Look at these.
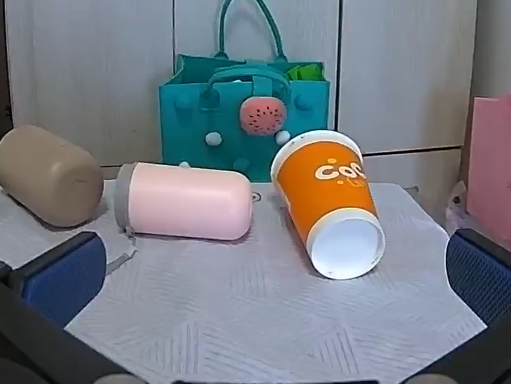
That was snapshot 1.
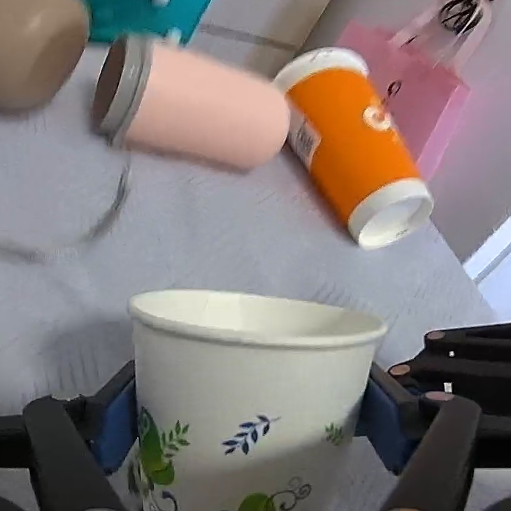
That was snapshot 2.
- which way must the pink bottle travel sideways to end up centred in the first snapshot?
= right
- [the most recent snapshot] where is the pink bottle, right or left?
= left
